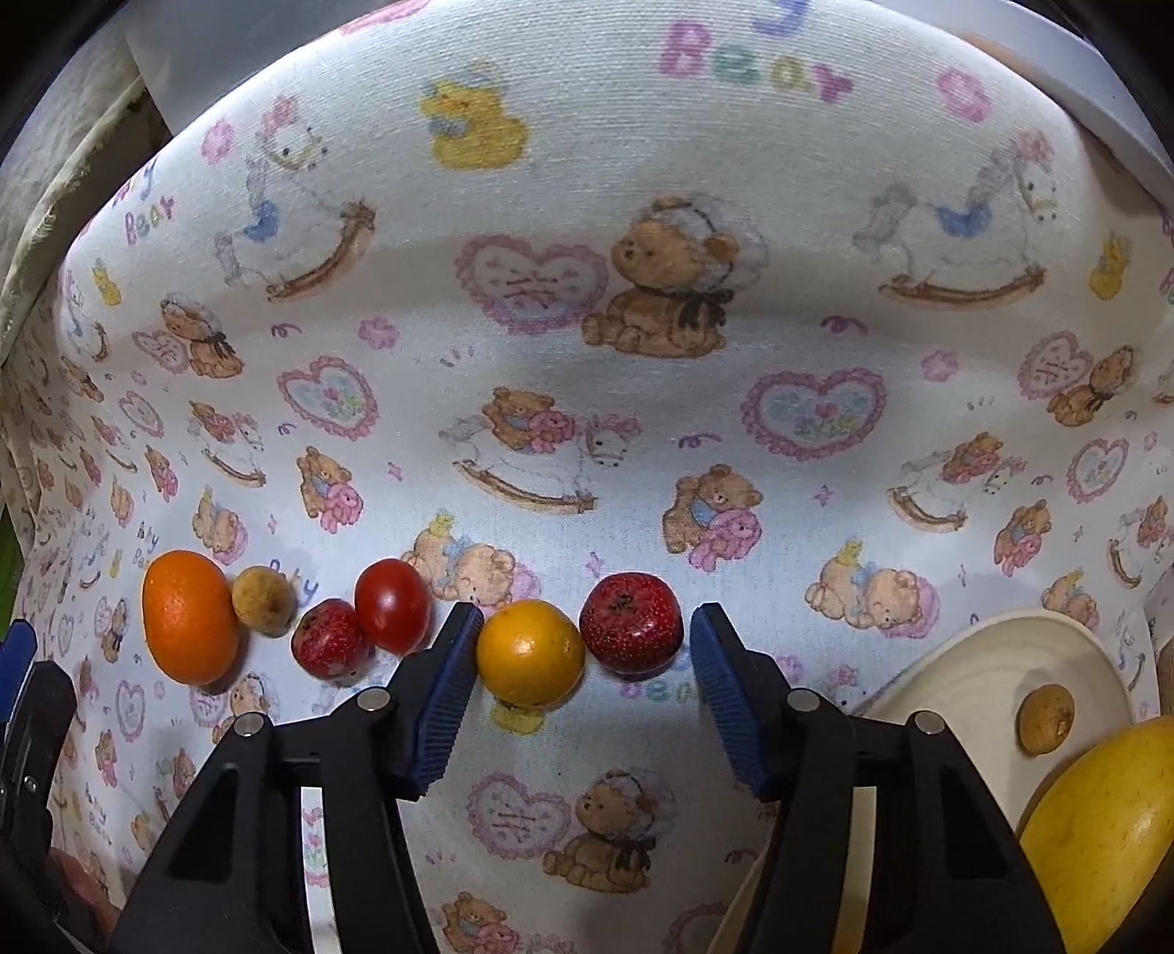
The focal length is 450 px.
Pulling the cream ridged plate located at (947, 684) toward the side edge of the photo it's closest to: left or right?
right
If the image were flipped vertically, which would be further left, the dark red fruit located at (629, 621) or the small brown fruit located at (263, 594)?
the small brown fruit
